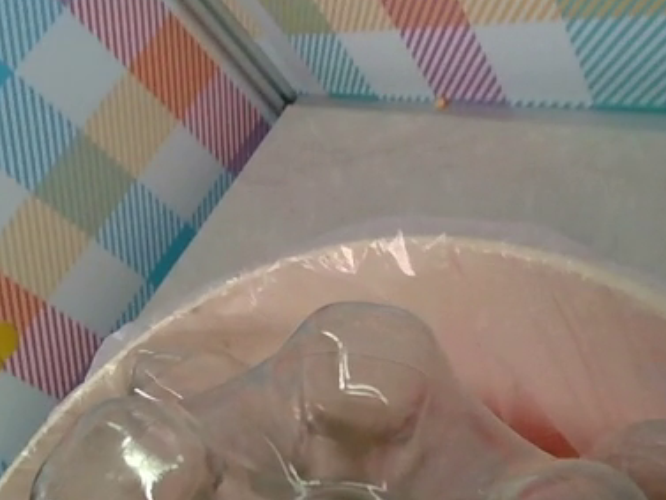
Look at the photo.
Q: Which lies at the greater depth: point (x=211, y=331) or point (x=371, y=4)?
A. point (x=371, y=4) B. point (x=211, y=331)
A: A
Q: How far from the camera would you say point (x=456, y=207) is?
A. 60.6 centimeters B. 25.9 centimeters C. 39.6 centimeters
A: A
Q: In terms of distance to the camera, which is greater: point (x=617, y=188) or point (x=48, y=83)?
A. point (x=617, y=188) B. point (x=48, y=83)
A: B
Q: what depth is point (x=513, y=131) at
A. 62.3 centimeters B. 91.0 centimeters
A: A
